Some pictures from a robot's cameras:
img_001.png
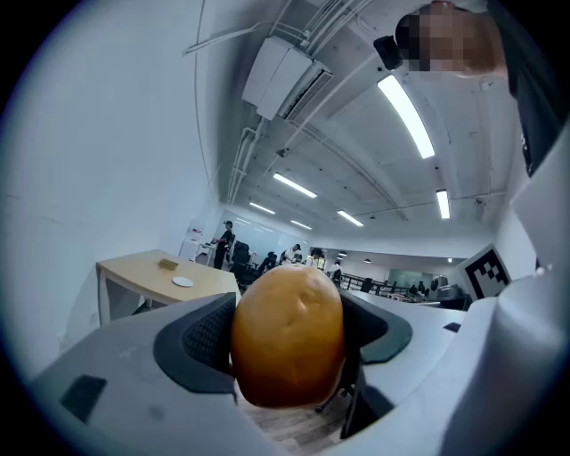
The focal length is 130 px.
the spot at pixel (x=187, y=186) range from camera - 4.9ft
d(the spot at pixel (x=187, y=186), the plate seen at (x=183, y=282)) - 4.4ft
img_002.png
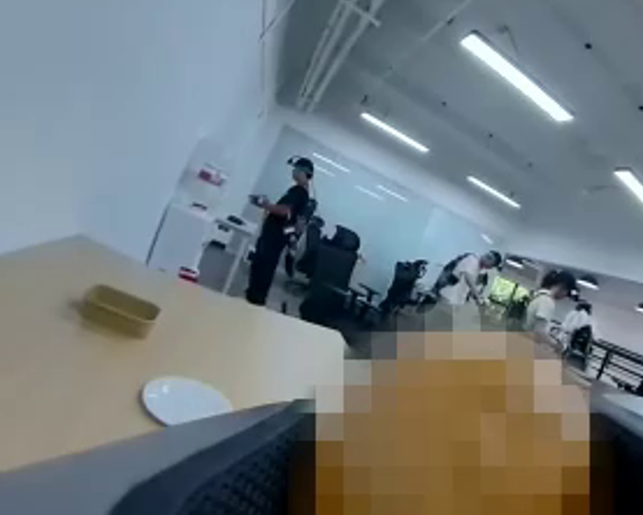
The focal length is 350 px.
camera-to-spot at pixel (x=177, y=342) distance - 2.6ft
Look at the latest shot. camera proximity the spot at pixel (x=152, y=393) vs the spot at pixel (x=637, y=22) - the spot at pixel (x=152, y=393)
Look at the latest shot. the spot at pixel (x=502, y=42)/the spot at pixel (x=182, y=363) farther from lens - the spot at pixel (x=502, y=42)
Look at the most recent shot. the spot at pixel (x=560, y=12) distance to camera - 6.5ft
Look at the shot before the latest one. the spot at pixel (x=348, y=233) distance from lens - 17.3ft
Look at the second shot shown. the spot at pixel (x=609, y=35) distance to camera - 6.0ft
